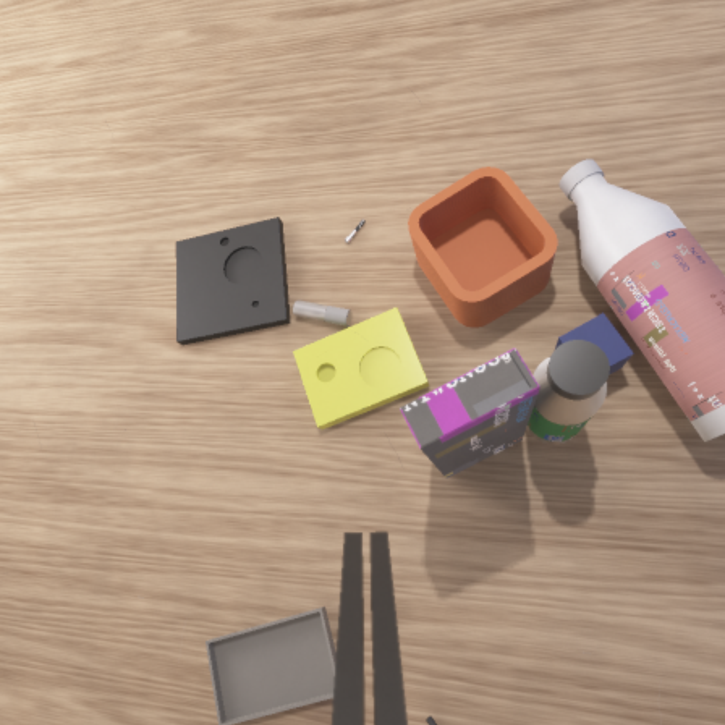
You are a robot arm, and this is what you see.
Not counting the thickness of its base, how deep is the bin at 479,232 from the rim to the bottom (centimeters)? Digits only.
4.5
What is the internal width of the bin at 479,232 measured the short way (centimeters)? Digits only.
7.0
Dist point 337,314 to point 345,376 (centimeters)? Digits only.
5.4
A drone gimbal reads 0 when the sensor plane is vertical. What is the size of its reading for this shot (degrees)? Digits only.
68
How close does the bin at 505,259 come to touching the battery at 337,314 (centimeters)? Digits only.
7.0
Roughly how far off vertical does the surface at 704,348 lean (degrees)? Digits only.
63
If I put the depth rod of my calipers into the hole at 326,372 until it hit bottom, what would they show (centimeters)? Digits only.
0.7
